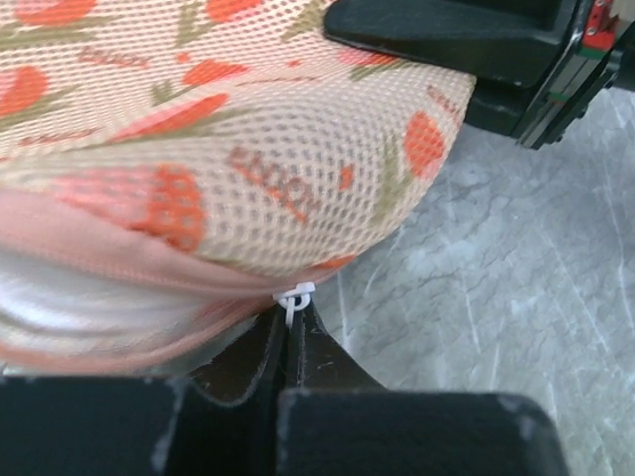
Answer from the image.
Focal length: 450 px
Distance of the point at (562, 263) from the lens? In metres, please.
0.278 m
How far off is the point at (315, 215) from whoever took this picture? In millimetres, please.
105 mm
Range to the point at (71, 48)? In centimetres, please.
13.5 cm
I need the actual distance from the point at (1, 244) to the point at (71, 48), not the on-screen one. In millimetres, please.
79 mm
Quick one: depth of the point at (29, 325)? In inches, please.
3.7 in
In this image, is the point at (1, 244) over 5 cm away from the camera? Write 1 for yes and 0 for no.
1
